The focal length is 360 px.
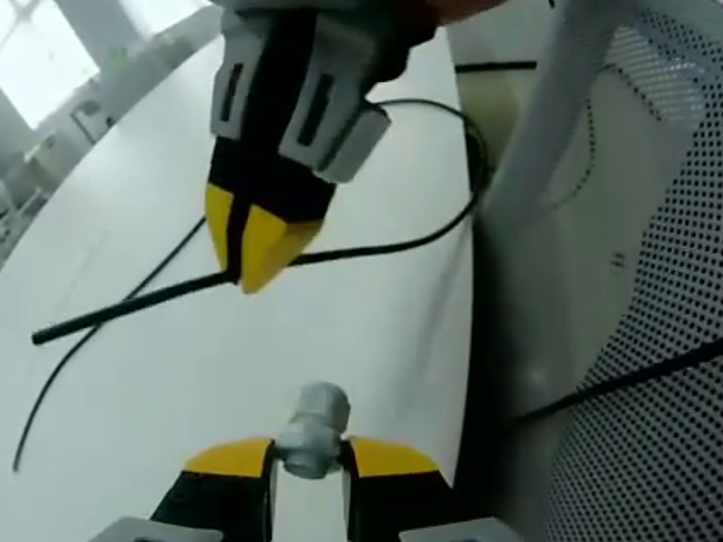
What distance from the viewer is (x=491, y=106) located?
1683 mm

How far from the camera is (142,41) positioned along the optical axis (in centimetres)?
187.4

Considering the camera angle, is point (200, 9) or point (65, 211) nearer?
point (65, 211)

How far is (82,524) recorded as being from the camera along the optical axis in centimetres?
20.2

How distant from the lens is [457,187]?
34.5cm

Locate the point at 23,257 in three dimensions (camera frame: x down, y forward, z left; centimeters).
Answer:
(-4.0, 61.8, 84.7)

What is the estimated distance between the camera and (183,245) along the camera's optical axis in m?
0.408

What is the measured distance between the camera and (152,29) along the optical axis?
186.9cm

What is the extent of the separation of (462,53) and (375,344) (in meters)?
2.232

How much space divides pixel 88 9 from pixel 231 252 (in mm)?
3038

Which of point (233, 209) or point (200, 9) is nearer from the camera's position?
point (233, 209)

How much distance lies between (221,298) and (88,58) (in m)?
3.213

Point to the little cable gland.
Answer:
(315, 418)

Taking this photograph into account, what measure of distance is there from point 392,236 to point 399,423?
16.6 centimetres

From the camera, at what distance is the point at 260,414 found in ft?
0.821

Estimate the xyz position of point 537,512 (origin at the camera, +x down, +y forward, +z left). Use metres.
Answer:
(0.137, 0.159, -0.109)

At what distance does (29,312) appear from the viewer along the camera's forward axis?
44.6 cm

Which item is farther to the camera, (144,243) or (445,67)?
(445,67)
